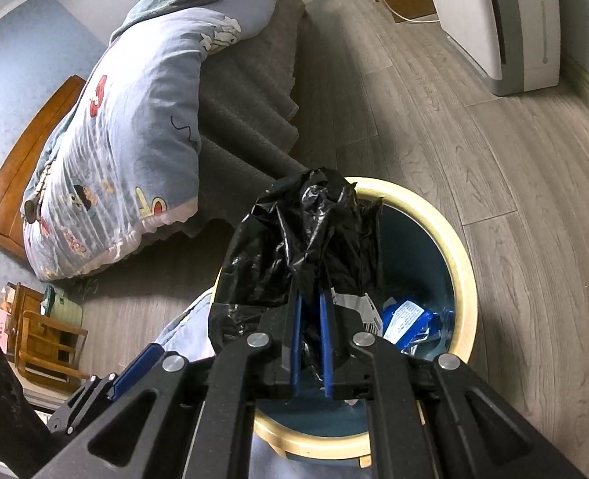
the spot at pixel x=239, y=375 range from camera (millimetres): 65
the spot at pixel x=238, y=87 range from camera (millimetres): 416
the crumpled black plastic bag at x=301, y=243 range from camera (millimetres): 120
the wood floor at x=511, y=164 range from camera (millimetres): 398
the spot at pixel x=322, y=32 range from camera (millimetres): 1095
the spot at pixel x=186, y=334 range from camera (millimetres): 329
